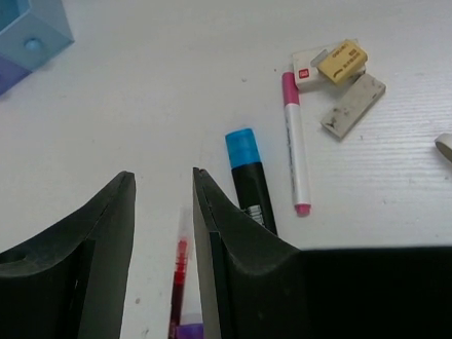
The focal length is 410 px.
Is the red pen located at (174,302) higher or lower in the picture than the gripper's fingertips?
lower
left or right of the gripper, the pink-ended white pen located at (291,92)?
right
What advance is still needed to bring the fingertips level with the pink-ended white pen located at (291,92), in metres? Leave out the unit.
0.166
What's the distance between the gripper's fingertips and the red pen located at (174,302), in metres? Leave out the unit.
0.244
